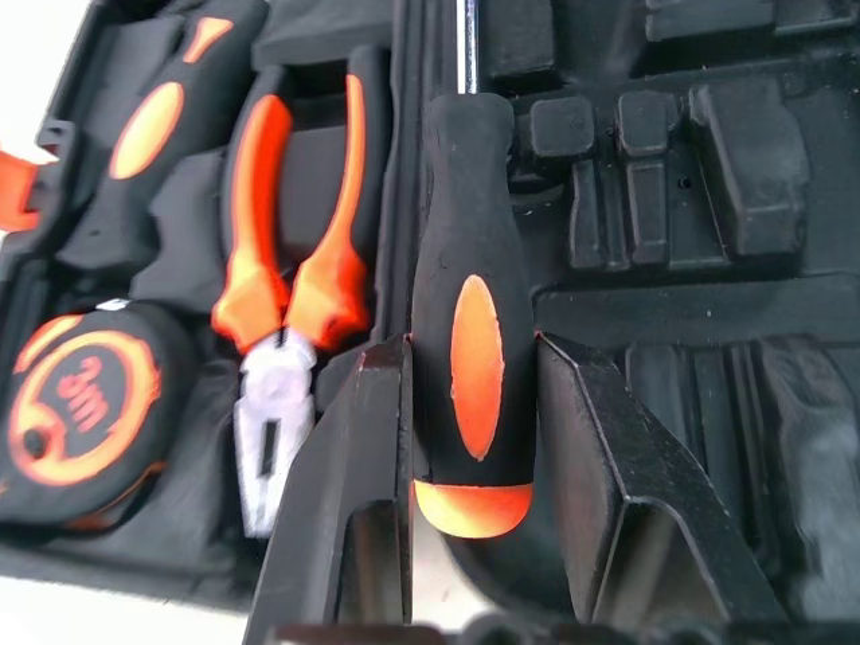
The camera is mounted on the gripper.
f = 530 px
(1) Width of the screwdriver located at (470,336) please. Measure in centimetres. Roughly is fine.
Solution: around 2cm
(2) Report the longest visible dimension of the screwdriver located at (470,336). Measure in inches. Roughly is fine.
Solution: around 3in
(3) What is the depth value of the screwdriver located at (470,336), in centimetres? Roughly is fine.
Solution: around 9cm
